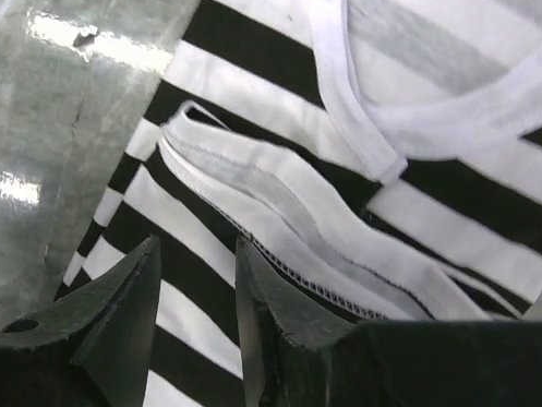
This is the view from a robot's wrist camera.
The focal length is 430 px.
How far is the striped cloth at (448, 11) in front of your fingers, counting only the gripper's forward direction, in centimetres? 8.9
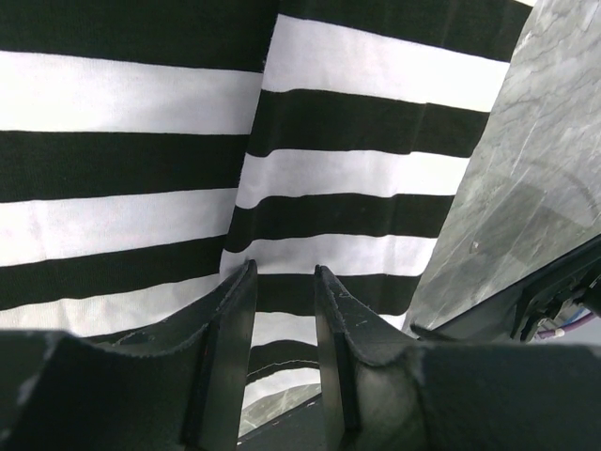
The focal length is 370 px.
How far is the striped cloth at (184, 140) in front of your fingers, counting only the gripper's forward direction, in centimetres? 0.9
